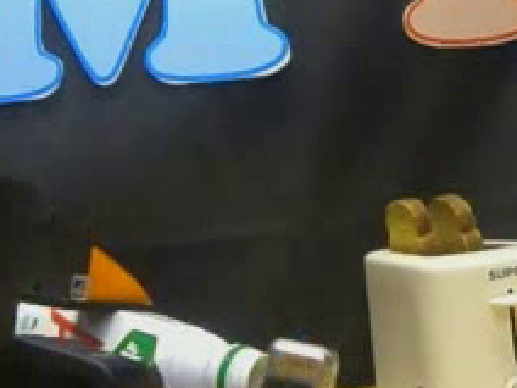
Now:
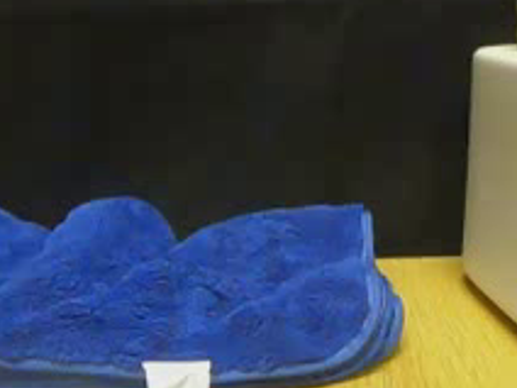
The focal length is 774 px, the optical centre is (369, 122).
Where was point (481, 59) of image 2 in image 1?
[367, 259]
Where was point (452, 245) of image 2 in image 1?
[380, 379]
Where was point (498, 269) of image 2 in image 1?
[392, 383]
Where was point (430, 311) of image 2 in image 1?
out of view
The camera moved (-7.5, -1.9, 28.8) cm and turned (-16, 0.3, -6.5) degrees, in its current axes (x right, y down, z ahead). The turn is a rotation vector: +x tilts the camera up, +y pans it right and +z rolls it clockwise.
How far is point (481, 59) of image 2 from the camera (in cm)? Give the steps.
Match in image 1: (367, 259)
Lens distortion: too large to triangulate
Estimated depth ≈ 45.1 cm
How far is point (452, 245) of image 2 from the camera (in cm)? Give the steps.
Match in image 1: (380, 379)
Lens distortion: too large to triangulate
Estimated depth ≈ 54.9 cm
